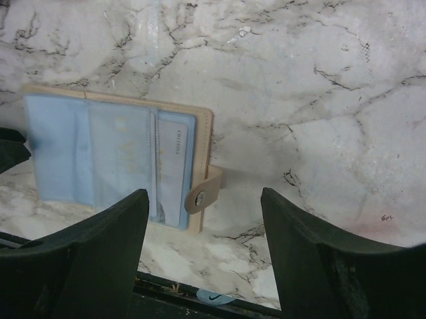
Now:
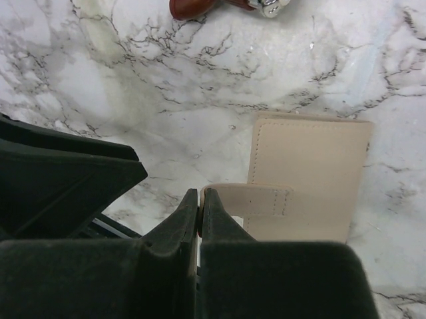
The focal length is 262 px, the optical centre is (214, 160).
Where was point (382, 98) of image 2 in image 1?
[173, 54]
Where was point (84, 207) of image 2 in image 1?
out of view
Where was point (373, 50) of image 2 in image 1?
[153, 10]
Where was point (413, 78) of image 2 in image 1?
[189, 30]
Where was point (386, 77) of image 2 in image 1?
[170, 34]
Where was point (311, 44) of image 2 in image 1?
[105, 13]
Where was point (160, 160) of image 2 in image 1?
hidden
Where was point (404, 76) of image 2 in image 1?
[183, 30]
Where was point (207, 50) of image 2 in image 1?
[20, 34]
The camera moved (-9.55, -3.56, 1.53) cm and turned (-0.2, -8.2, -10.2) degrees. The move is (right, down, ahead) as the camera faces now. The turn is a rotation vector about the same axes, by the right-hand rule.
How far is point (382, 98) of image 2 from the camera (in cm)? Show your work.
In image 1: (173, 54)
Lens distortion: small
Without the rotation = (173, 54) rotated by (0.2, 8.2, 10.2) degrees = (230, 51)
Disparity in x = 230 - 382 = -152 px
Pixels from centre = 230 - 214 = 16 px
Depth = (focal length * move right - pixels from centre * move ahead) / disparity = (262 * (-9.55) - 16 * 1.53) / (-152) = (-2502.1 - 24.48) / (-152) = -2526.58 / (-152) = 16.6 cm
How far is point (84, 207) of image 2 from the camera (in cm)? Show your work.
In image 1: out of view, so can't triangulate
Depth by eye ≈ 15.9 cm
